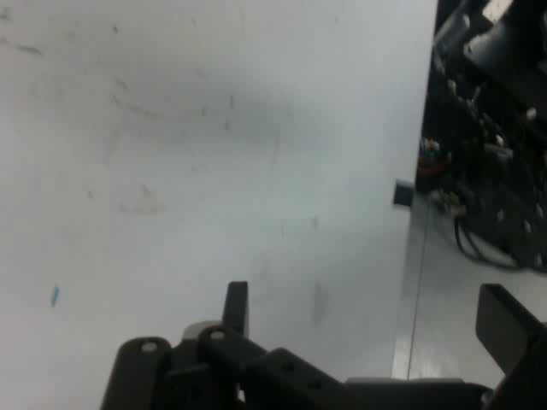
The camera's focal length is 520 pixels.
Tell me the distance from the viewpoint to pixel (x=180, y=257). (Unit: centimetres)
about 38.0 centimetres
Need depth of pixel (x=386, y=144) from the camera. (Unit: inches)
about 15.3 inches
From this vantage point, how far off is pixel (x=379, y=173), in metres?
about 0.389 metres
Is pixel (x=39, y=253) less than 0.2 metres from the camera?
no
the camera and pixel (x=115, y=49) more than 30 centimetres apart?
yes
